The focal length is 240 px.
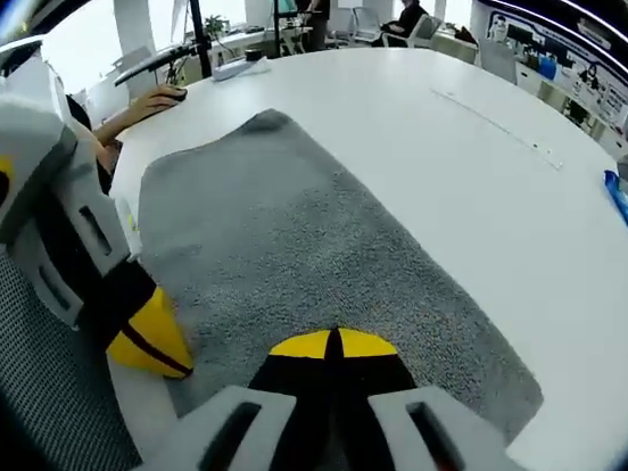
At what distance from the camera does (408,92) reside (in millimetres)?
344

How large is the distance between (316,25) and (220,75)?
2055mm

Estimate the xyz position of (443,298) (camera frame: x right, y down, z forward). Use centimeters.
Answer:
(7.7, 3.9, 12.7)

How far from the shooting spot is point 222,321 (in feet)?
0.42

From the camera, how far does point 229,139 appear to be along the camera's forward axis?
0.26 m

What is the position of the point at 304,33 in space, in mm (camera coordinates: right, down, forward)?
(-122, -1890, 1669)

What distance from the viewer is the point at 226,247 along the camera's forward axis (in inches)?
6.35

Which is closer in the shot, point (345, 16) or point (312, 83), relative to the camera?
point (312, 83)

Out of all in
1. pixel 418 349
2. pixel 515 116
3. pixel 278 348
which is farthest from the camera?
pixel 515 116

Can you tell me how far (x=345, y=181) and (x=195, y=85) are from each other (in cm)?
56.5

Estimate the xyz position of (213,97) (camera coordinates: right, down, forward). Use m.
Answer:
(-0.203, -0.268, 0.388)

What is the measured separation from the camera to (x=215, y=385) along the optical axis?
0.11m

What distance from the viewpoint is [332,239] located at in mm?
160

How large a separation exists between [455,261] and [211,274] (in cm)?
16.7

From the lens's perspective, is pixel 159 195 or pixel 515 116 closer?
pixel 159 195

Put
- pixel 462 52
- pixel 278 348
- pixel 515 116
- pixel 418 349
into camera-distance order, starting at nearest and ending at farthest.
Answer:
pixel 278 348 → pixel 418 349 → pixel 515 116 → pixel 462 52

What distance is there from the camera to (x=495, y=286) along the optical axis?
0.13m

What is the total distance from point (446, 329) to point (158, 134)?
17.55 inches

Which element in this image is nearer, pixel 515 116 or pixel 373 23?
pixel 515 116

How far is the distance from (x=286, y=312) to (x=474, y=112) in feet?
1.40

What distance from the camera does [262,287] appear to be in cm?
14.2

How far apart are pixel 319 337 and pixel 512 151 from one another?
1.120 ft

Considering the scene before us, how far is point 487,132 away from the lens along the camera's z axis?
261 mm
